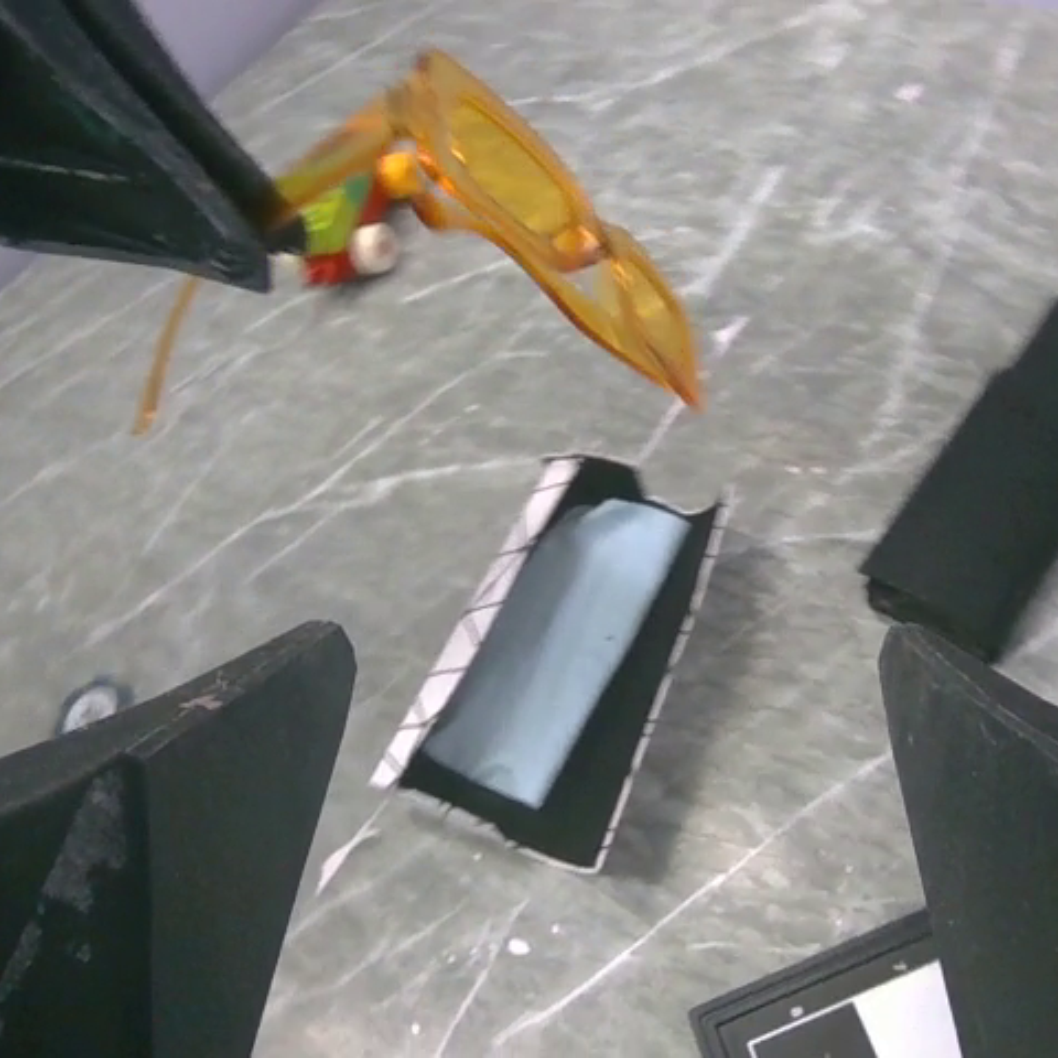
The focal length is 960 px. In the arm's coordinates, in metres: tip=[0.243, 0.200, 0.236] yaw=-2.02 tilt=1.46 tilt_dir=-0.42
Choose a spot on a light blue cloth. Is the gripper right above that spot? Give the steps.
Light blue cloth: at (598, 563)
Where the gripper would land: (788, 925)
Gap right in the picture ≈ -0.070 m
Gap up in the picture ≈ 0.150 m
Picture right, in the arm's axes = (cos(yaw), sin(yaw)) = (cos(-2.02), sin(-2.02)) = (-0.434, -0.901)
Picture up, in the arm's axes = (-sin(yaw), cos(yaw)) = (0.901, -0.434)
Move = gap right × picture right + gap up × picture up = -0.070 × (-0.434, -0.901) + 0.150 × (0.901, -0.434) = (0.166, -0.002) m
Target = tip + move = (0.243, 0.200) + (0.166, -0.002) = (0.409, 0.198) m
Length of the move = √(0.166² + (-0.002)²) = 0.166 m
Lined up (within 0.02 m)? 0.166 ≥ 0.02, so no
